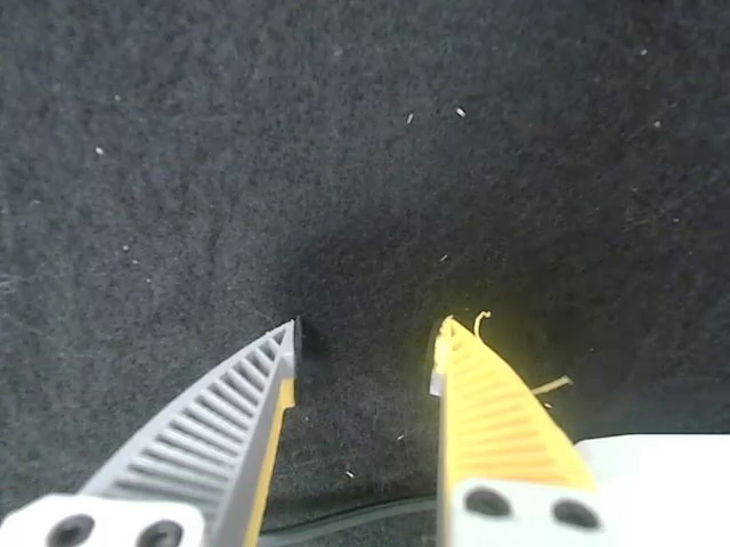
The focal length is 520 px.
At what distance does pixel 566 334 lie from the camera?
12.4 centimetres

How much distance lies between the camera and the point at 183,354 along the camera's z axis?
0.121 m

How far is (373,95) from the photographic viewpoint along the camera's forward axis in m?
0.106

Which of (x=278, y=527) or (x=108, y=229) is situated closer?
(x=108, y=229)

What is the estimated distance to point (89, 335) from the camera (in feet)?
0.389

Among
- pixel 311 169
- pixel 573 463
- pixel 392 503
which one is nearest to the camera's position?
pixel 573 463

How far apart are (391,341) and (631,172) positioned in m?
0.064

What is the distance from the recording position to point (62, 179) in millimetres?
108

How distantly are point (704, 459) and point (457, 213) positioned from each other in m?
0.095

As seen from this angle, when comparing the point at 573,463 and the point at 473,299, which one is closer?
the point at 573,463

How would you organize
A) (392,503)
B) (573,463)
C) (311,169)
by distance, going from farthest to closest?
(392,503) > (311,169) > (573,463)

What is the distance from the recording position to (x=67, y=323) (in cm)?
11.7

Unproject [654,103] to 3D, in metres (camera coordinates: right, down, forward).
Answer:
(0.063, -0.034, 0.108)

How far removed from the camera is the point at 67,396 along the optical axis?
123 mm

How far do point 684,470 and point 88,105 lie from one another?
0.549 feet

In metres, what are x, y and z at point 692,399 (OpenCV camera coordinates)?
(0.086, 0.034, 0.131)

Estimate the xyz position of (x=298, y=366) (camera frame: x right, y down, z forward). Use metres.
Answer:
(-0.012, 0.023, 0.118)

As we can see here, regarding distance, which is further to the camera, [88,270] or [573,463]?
[88,270]

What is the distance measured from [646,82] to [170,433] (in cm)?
11.3

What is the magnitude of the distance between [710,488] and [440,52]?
133 millimetres

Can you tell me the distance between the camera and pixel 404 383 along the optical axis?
0.414 ft

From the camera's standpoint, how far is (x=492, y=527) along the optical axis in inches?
2.68

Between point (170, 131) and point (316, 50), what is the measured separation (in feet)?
0.111
